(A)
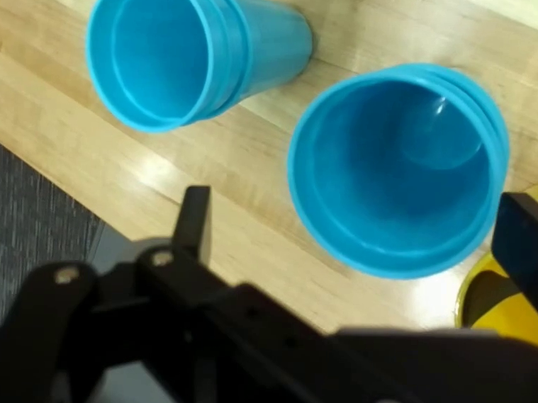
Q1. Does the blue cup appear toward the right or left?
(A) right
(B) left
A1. A

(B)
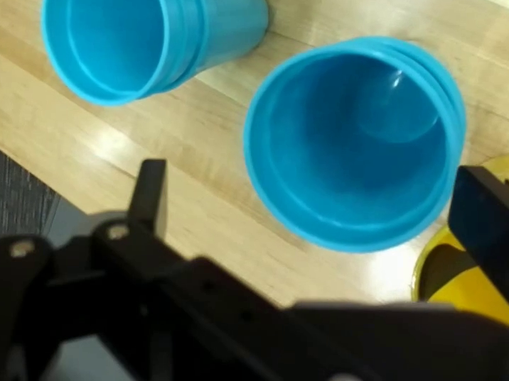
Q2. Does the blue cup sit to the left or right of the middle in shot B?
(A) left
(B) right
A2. B

